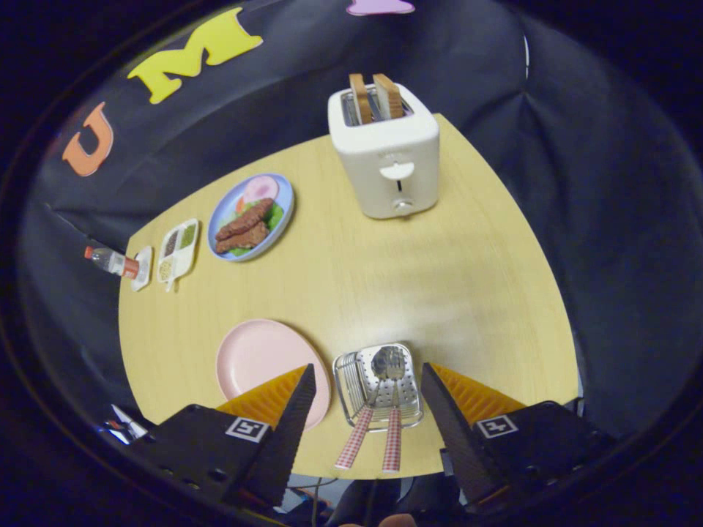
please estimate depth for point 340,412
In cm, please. 26.4 cm
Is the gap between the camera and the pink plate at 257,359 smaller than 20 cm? no
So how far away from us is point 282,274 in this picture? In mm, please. 377 mm
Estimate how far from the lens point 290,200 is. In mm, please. 398 mm
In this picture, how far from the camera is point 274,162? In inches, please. 19.8 in
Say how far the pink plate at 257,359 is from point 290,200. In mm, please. 311 mm
